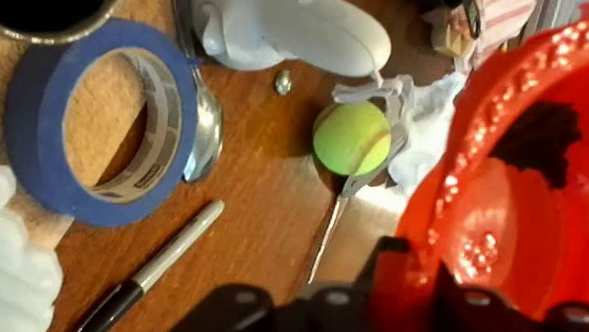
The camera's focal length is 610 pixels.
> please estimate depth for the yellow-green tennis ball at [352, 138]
48.5 centimetres
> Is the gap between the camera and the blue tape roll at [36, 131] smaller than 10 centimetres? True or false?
False
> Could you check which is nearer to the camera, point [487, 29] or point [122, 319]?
Point [122, 319]
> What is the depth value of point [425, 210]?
14.2 centimetres
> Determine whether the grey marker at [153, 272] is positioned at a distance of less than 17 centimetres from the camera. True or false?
False
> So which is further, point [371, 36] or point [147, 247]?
Point [147, 247]
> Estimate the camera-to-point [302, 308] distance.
12.9 centimetres
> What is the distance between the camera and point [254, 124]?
44.4 centimetres
